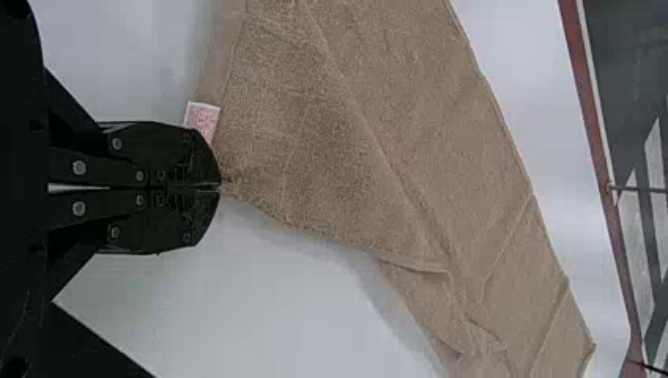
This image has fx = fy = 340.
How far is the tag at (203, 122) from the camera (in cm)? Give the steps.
Real span ~ 1.8 cm
Edges: (185, 118), (217, 126)
Apparent span = sqrt((217 - 185)**2 + (126 - 118)**2) = 33 px
Depth = focal length * real span / apparent span = 340 * 1.8 / 33 = 18.5 cm
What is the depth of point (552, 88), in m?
0.461
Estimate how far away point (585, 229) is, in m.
0.568
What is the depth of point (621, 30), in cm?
293.9
